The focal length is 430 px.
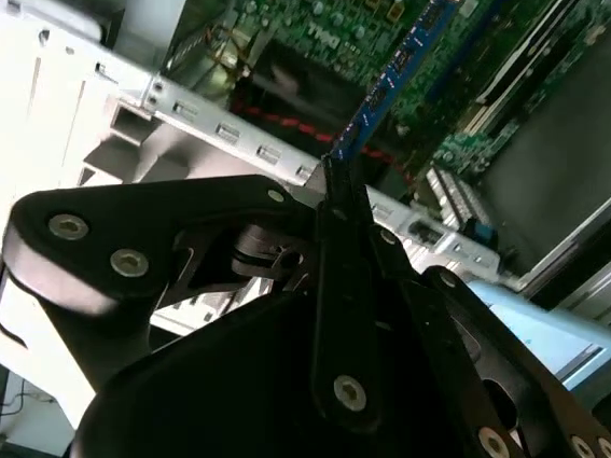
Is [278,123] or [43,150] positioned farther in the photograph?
[43,150]

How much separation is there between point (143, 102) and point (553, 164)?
0.907 feet

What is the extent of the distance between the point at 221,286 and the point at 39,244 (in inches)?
1.90

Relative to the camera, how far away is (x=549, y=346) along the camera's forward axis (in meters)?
0.489

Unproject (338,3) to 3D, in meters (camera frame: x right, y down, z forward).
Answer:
(0.025, -0.166, 0.308)

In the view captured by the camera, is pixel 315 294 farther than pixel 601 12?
No

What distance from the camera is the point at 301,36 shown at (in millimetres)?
323

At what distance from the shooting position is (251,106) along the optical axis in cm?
20.9

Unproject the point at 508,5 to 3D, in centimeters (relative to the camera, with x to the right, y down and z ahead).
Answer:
(13.8, -15.2, 28.3)

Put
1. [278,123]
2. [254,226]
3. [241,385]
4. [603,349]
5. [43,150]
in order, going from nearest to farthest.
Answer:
[241,385] < [254,226] < [278,123] < [43,150] < [603,349]

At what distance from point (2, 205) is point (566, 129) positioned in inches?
20.77

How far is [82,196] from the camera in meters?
0.083

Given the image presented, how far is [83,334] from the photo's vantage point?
7.2cm

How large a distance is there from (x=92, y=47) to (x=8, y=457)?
113.49 inches

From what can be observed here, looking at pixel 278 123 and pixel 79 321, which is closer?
pixel 79 321

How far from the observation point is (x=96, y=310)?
70 millimetres

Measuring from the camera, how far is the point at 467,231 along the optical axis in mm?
259

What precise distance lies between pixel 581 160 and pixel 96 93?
386 mm

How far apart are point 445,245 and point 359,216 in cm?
11.8

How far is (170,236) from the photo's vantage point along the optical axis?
3.37 inches

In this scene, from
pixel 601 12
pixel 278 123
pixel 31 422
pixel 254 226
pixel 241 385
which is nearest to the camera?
pixel 241 385

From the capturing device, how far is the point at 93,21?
181 mm

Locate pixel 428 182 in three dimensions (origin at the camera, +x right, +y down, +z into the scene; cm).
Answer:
(9.9, -3.8, 34.4)
